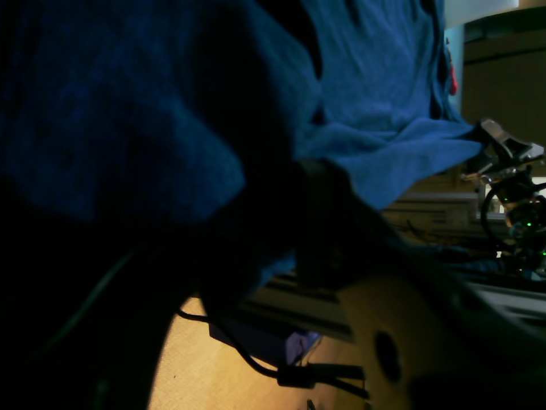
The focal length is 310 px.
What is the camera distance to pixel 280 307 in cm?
32.2

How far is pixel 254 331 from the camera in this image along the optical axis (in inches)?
13.08

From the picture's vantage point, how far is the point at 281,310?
32.2 cm

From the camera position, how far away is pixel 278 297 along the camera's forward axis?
32.3 centimetres

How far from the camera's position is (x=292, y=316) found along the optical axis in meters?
0.319

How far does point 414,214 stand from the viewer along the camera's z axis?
3.161ft
